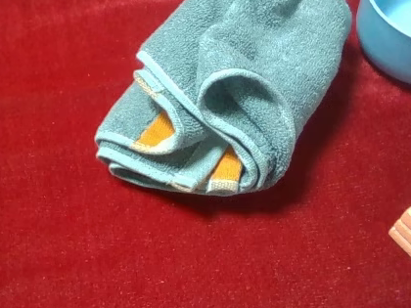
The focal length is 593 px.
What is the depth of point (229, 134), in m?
0.361
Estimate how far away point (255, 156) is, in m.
0.359
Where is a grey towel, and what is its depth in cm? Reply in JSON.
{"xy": [233, 67], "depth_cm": 34.9}
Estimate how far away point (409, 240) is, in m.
0.373
